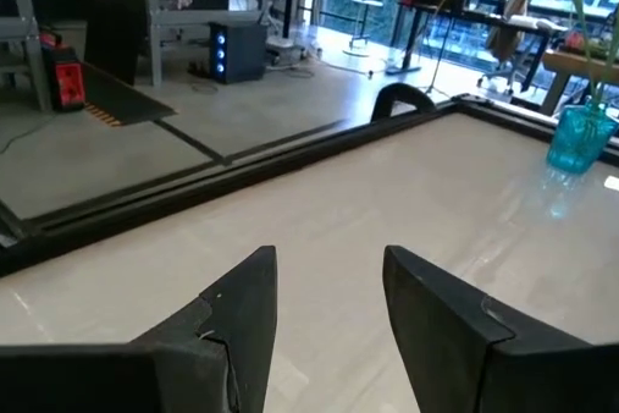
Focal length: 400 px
How wide must the gripper open to fit around the small blue vase? Answer: 0.067 m.
Tell me the distance from the viewpoint to the small blue vase. Answer: 0.522 m.
